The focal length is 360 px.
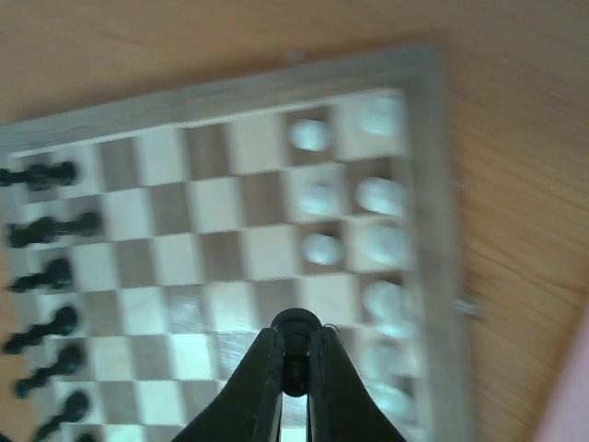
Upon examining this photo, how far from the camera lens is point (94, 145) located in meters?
0.219

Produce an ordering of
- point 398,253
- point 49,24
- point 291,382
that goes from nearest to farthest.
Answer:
point 291,382
point 398,253
point 49,24

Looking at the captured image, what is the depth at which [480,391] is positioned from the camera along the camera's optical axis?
21.6cm

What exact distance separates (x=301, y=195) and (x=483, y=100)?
115 millimetres

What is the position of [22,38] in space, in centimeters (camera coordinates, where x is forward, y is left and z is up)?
(24.8, 18.9, 12.6)

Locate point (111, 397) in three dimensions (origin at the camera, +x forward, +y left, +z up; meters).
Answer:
(0.237, 0.122, -0.117)

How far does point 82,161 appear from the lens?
0.222 meters

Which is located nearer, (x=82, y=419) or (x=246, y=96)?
(x=246, y=96)

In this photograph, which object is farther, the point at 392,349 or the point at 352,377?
the point at 392,349

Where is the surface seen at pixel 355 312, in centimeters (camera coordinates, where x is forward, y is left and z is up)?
(20.0, -3.4, -5.1)

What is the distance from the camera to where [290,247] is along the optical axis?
203 mm

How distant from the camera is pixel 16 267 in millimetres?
241

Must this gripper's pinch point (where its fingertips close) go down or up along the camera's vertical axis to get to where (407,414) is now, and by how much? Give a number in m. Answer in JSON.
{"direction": "down", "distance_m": 0.074}

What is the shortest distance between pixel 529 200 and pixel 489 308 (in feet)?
0.218

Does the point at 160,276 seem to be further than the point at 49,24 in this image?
No

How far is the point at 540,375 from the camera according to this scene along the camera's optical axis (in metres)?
0.209

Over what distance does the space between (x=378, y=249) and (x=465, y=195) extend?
0.209 feet

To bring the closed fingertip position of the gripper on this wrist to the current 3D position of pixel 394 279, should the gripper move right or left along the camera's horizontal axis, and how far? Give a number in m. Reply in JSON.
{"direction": "right", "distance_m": 0.052}

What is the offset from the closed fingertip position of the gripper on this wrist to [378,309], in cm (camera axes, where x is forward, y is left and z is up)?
(9.8, -4.4, -1.4)

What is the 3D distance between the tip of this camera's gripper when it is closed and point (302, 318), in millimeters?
8

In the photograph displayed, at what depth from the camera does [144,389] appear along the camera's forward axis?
9.10 inches

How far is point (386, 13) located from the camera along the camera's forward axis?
203 millimetres

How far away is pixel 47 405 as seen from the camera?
24.8 centimetres

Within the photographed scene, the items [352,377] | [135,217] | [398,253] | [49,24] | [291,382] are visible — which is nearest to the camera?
[352,377]

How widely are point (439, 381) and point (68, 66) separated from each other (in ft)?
1.007

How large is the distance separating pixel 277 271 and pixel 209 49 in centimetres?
14.4

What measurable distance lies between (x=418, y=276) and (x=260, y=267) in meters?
0.087
